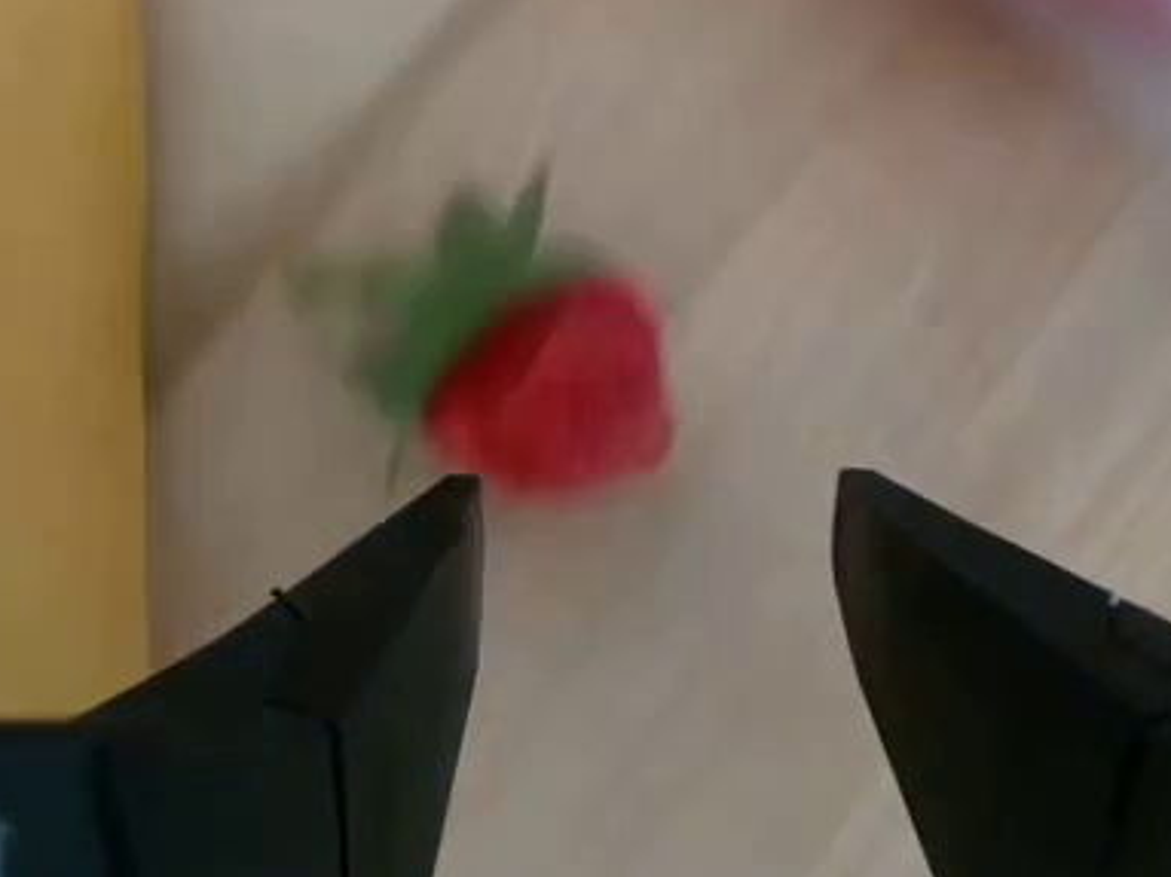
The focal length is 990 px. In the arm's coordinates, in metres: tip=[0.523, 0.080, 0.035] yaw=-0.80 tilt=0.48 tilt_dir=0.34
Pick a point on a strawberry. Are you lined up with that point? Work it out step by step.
Strawberry: pixel (554, 386)
Going straight down, the gripper lands at: (583, 491)
Error right in the picture ≈ -0.010 m
Error up in the picture ≈ 0.014 m
Picture right, in the arm's axes = (cos(yaw), sin(yaw)) = (cos(-0.80), sin(-0.80)) = (0.697, -0.717)
Picture up, in the arm's axes = (-sin(yaw), cos(yaw)) = (0.717, 0.697)
Move = error right × picture right + error up × picture up = -0.010 × (0.697, -0.717) + 0.014 × (0.717, 0.697) = (0.003, 0.017) m
Target = tip + move = (0.523, 0.080) + (0.003, 0.017) = (0.526, 0.097) m
Length of the move = √(0.003² + 0.017²) = 0.017 m
Lined up (within 0.02 m)? 0.017 < 0.02, so yes
